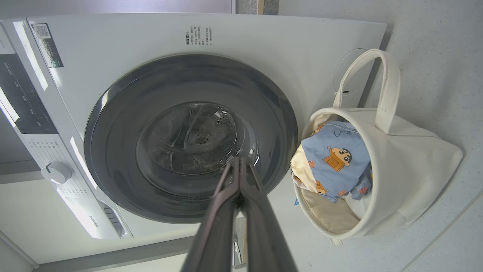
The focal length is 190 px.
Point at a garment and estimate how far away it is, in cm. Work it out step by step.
Position in the image: (334, 148)
Endpoints: (326, 123), (348, 192)
Size in the image = sqrt((348 - 326)**2 + (192 - 123)**2) = 72 px
Real size ~ 15.7 cm
Depth = focal length * real size / size in the image = 190 * 15.7 / 72 = 41.4 cm
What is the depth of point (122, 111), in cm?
34.6
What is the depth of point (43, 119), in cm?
35.6
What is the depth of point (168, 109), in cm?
38.9
